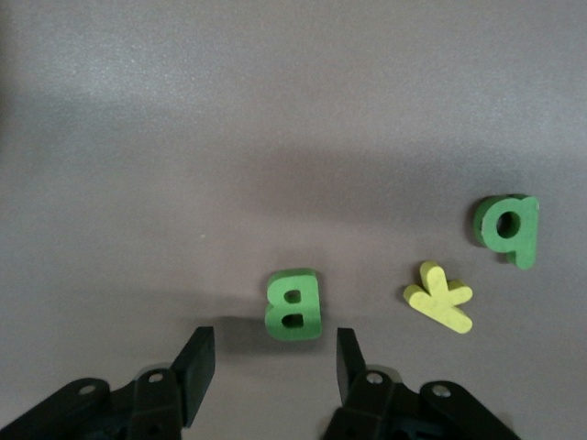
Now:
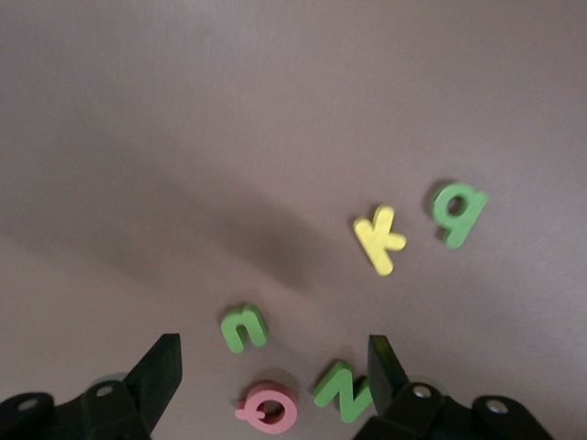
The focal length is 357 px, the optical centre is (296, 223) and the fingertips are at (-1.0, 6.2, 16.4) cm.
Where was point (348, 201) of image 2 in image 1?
[387, 277]
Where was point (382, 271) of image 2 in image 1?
[462, 331]
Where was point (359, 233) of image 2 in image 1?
[417, 305]
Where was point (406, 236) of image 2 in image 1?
[470, 285]
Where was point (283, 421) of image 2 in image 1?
out of view
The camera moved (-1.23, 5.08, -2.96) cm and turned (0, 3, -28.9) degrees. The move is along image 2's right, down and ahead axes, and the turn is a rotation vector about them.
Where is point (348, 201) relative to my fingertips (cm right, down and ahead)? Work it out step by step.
Same point in image 1: (387, 277)
Lens distortion: small
Without the rotation = (387, 277) rotated by (0, -3, 28.9) degrees = (331, 309)
Disparity in y = 309 - 201 = 108 px
Pixels from centre = 309 - 223 = 86 px
Depth = (focal length * move down - pixels from centre * move ahead) / disparity = (357 * 5.08 - 86 * (-2.96)) / 108 = (1813.56 - (-254.56)) / 108 = 2068.12 / 108 = 19.1 cm
Right of the camera = (x - centre x) * depth / focal length = (348 - 296) * 19.1 / 357 = 2.8 cm
Down from the camera = (y - centre y) * depth / focal length = (201 - 223) * 19.1 / 357 = -1.2 cm
Offset = (right, down, depth) - fingertips = (2.8, -1.2, 19.1) - (-1.0, 6.2, 16.4) = (3.8, -7.4, 2.7) cm
Is that point where the fingertips would close? no
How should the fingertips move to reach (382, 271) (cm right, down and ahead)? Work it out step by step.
Same point in image 1: (462, 331)
Lens distortion: small
Without the rotation = (462, 331) rotated by (0, -3, 28.9) degrees = (370, 390)
Disparity in y = 390 - 271 = 119 px
Pixels from centre = 390 - 223 = 167 px
Depth = (focal length * move down - pixels from centre * move ahead) / disparity = (357 * 5.08 - 167 * (-2.96)) / 119 = (1813.56 - (-494.32)) / 119 = 2307.88 / 119 = 19.4 cm
Right of the camera = (x - centre x) * depth / focal length = (382 - 296) * 19.4 / 357 = 4.7 cm
Down from the camera = (y - centre y) * depth / focal length = (271 - 223) * 19.4 / 357 = 2.6 cm
Offset = (right, down, depth) - fingertips = (4.7, 2.6, 19.4) - (-1.0, 6.2, 16.4) = (5.7, -3.6, 3.0) cm
Is that point where the fingertips would close? no
